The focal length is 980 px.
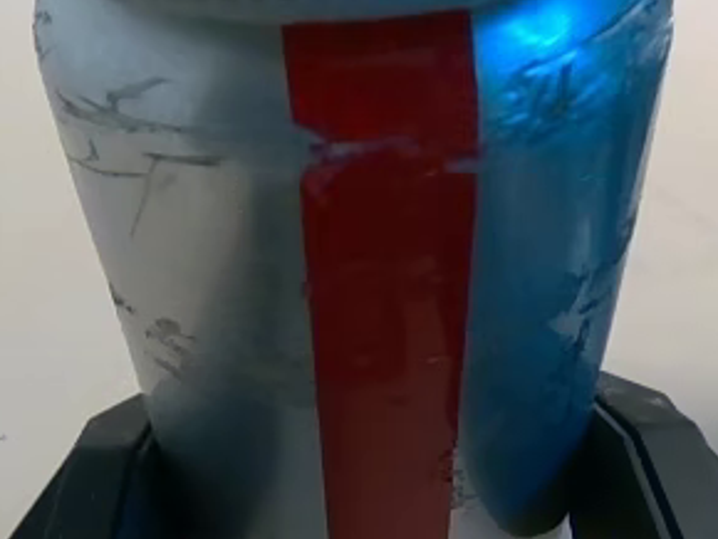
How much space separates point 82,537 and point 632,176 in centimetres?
5.7

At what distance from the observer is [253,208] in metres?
0.070

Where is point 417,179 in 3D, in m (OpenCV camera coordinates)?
(0.004, -0.006, 0.069)

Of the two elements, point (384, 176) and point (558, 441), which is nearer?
point (384, 176)

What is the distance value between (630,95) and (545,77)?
0.39 inches

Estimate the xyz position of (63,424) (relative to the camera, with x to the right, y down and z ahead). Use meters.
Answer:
(-0.071, 0.037, 0.227)

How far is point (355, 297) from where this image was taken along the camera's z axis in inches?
2.94

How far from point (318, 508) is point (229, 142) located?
0.040m

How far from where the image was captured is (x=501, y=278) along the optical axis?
0.251 feet

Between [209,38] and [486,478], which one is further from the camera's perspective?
[486,478]

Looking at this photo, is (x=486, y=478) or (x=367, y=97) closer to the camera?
(x=367, y=97)

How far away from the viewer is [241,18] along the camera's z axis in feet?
0.203

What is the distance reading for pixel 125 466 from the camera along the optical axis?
95 millimetres

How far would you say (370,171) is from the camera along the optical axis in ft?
0.223

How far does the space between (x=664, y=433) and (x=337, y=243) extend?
47 mm

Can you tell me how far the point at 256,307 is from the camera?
7.6 centimetres

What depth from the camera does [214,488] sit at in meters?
0.095

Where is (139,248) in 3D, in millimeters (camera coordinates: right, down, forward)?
(-18, -2, 78)

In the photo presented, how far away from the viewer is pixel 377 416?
0.083 m

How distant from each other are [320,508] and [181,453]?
0.016 metres
